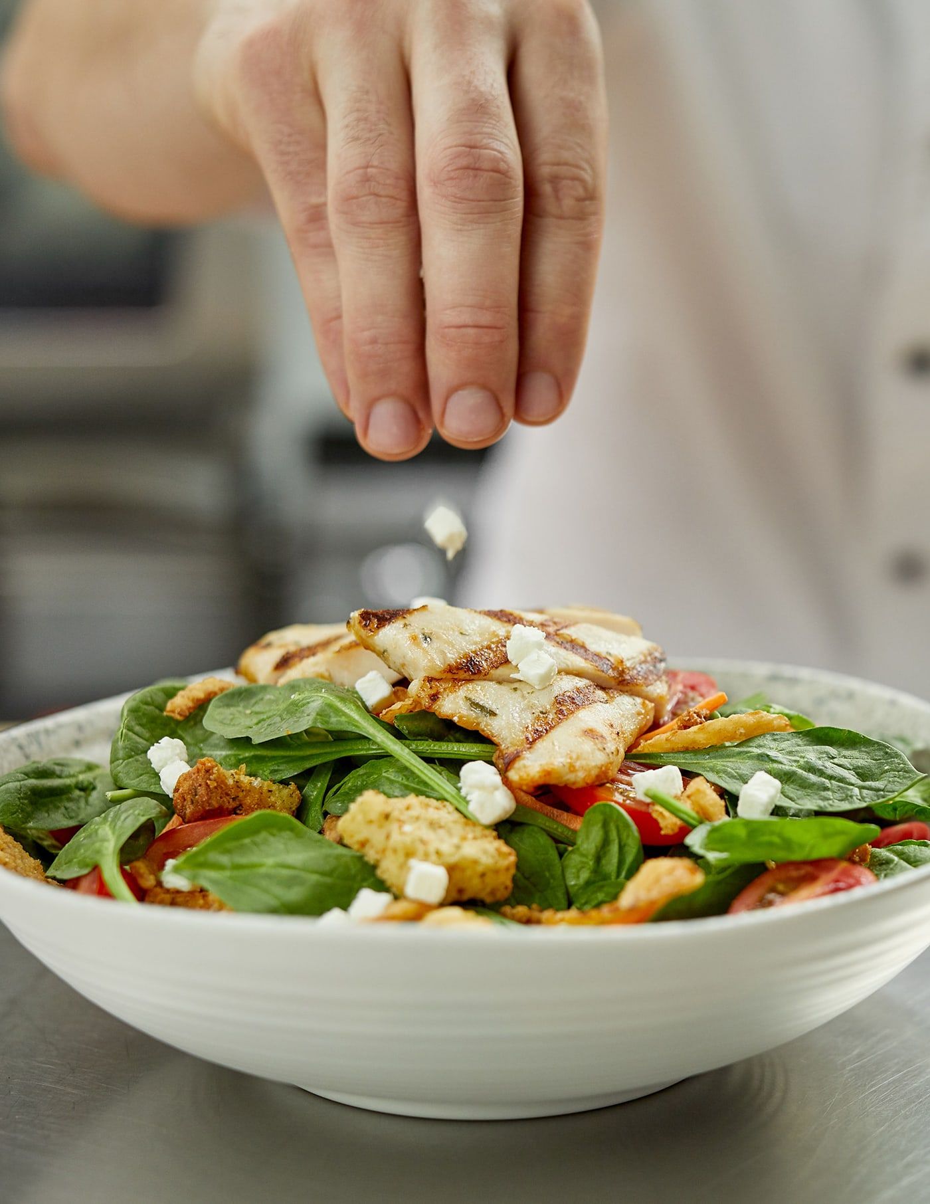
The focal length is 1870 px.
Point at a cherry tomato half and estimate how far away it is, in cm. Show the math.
Location: (626, 804)
Endpoints: (550, 787), (685, 836)
Size in pixels = sqrt((685 - 550)^2 + (836 - 787)^2) = 144 px
Real size: about 3.1 cm
Distance from the camera = focal length * real size / size in pixels = 1870 * 3.1 / 144 = 40.3 cm
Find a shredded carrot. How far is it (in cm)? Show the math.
Location: (676, 721)
Endpoints: (627, 749), (726, 695)
Size in pixels = sqrt((726 - 627)^2 + (749 - 695)^2) = 113 px
Real size: about 2.8 cm
Distance from the camera = focal length * real size / size in pixels = 1870 * 2.8 / 113 = 46.3 cm
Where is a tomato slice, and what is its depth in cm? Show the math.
Location: (800, 883)
Endpoints: (731, 903), (870, 870)
Size in pixels = sqrt((870 - 731)^2 + (903 - 870)^2) = 143 px
Real size: about 2.9 cm
Distance from the camera = focal length * real size / size in pixels = 1870 * 2.9 / 143 = 37.9 cm
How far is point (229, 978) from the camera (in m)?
0.333
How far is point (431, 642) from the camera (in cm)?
42.6
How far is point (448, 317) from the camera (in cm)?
44.4
